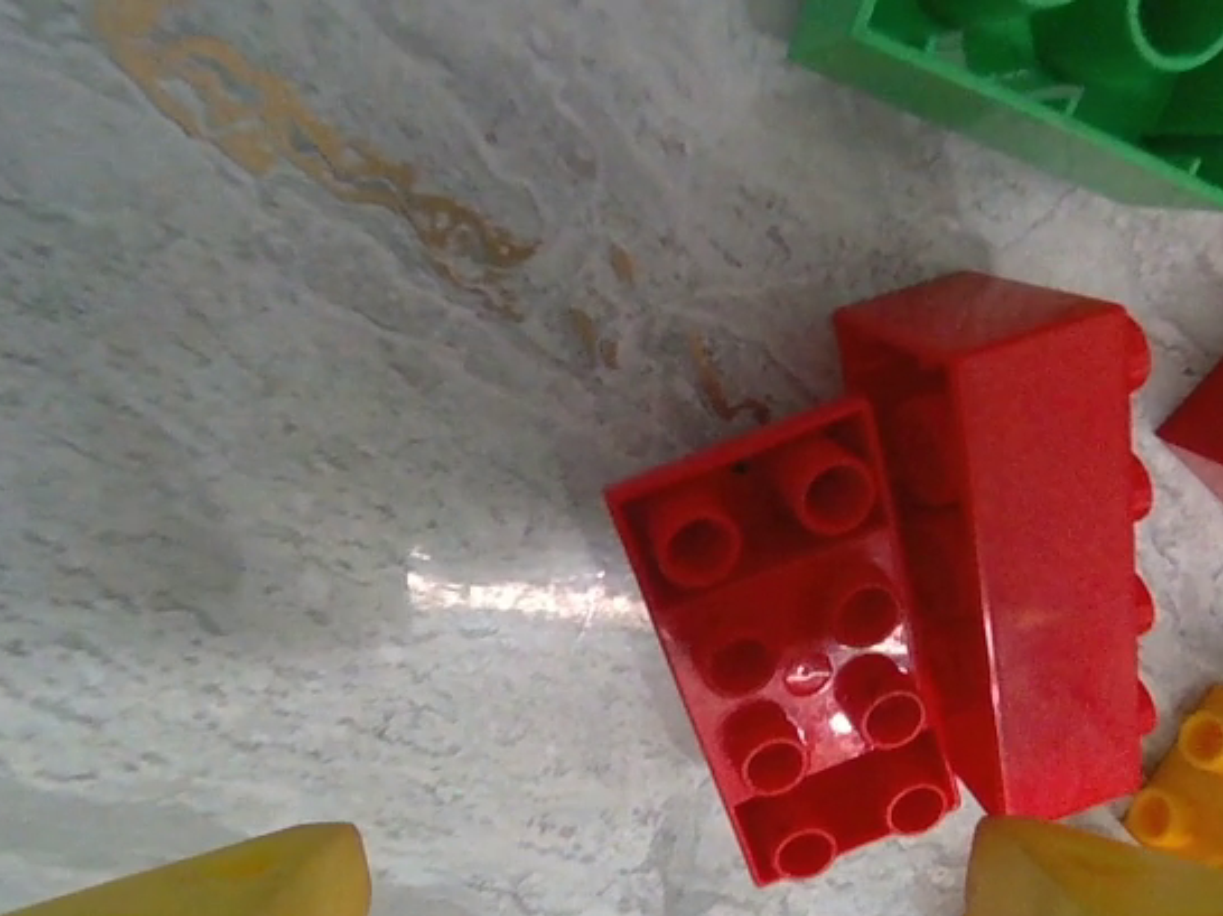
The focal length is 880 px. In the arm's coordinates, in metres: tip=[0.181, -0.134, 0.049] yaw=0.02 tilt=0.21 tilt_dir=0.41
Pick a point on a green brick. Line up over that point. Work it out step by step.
Green brick: at (1044, 66)
Going straight down, the gripper lands at: (612, 686)
Gap right in the image: about 0.049 m
Gap up in the image: about 0.079 m
Image right, in the arm's axes = (cos(yaw), sin(yaw)) = (cos(0.02), sin(0.02)) = (1.000, 0.020)
Image up, in the arm's axes = (-sin(yaw), cos(yaw)) = (-0.020, 1.000)
Move = gap right * image right + gap up * image up = 0.049 * (1.000, 0.020) + 0.079 * (-0.020, 1.000) = (0.047, 0.080) m
Goal = tip + move = (0.181, -0.134) + (0.047, 0.080) = (0.228, -0.054) m
Distance to move = sqrt(0.047^2 + 0.080^2) = 0.093 m
Already lined up (within 0.02 m)? 0.093 >= 0.02, so no
